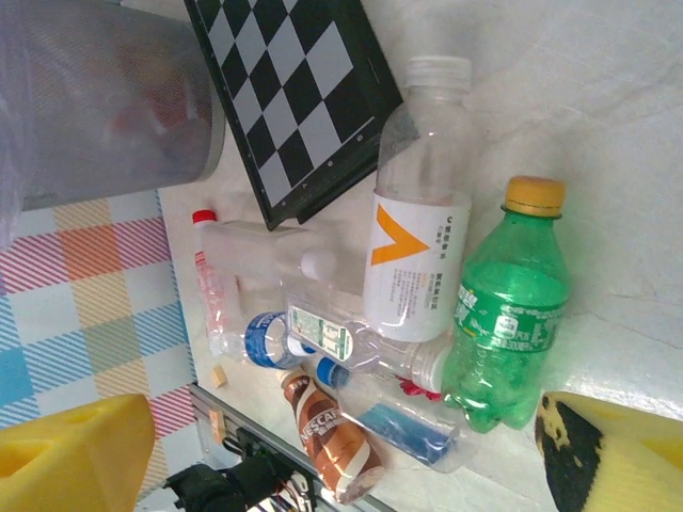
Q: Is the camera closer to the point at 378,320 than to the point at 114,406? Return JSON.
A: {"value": false}
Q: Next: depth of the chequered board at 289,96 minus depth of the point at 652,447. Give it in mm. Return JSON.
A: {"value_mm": 293}
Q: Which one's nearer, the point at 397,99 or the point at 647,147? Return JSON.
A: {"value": "point at 647,147"}
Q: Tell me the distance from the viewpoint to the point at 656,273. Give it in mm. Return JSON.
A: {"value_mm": 225}
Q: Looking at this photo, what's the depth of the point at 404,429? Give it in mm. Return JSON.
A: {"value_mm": 319}
